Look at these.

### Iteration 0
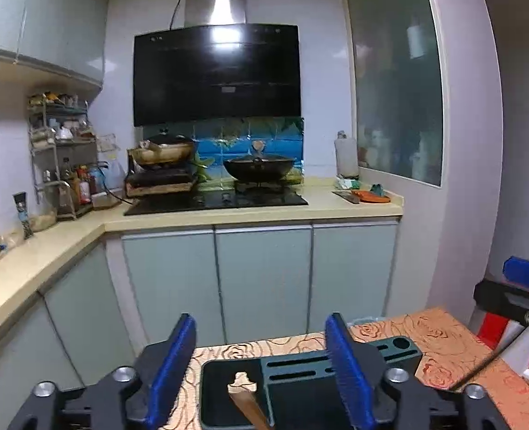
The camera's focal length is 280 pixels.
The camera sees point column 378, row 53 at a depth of 1139 millimeters.

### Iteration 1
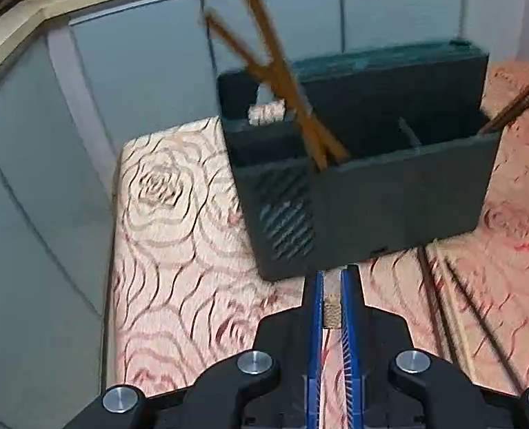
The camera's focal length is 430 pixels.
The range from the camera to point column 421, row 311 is 322 millimeters.
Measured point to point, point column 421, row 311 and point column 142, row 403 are 298 millimeters apart.
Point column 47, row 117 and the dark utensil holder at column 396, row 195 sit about 969 millimeters from each other.

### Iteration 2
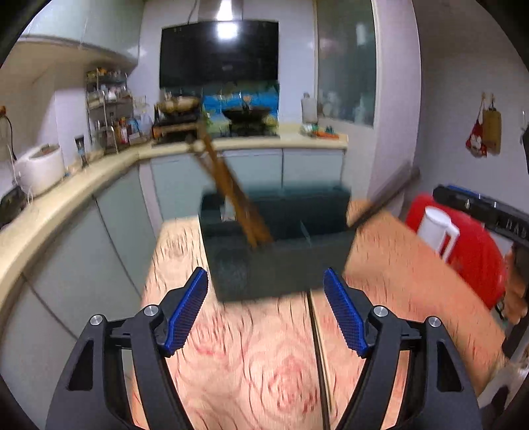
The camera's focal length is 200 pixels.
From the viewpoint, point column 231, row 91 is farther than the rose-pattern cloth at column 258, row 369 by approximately 1094 millimeters.
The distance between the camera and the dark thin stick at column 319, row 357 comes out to 219 millimeters.

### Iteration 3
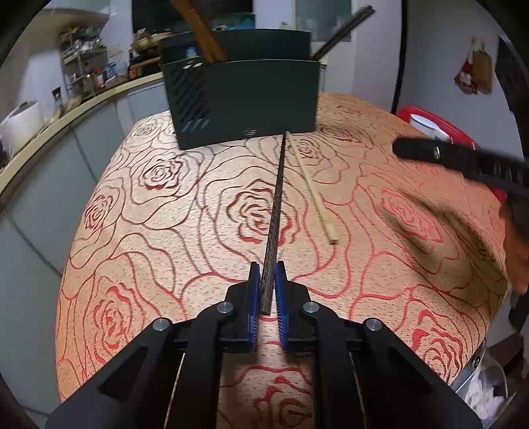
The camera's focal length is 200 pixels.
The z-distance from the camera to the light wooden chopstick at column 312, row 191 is 186 millimeters.
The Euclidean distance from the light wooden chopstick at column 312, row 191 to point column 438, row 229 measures 142 millimeters.
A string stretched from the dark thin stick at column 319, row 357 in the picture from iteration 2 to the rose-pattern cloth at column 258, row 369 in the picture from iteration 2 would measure 82 millimeters.
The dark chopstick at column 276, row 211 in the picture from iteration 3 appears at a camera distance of 171 millimeters.
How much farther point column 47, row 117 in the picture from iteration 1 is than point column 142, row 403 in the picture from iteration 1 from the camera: 911 millimeters.
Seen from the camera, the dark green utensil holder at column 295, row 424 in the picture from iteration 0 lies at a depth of 221 millimeters.
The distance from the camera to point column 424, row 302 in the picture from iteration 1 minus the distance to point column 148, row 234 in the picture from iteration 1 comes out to -104 millimeters.
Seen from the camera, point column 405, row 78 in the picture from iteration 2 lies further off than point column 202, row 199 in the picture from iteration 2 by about 385 millimeters.
